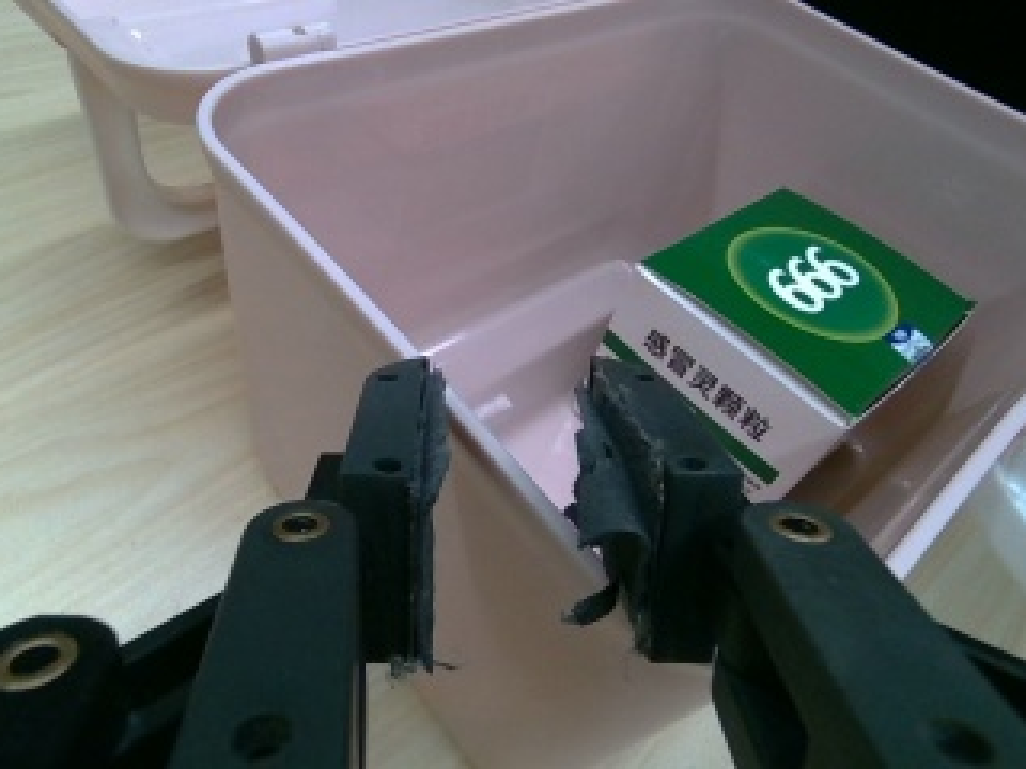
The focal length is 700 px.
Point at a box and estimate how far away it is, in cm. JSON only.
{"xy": [780, 312], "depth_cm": 20.2}
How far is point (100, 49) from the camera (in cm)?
18.5
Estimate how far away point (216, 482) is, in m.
0.23
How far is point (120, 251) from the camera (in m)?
0.29
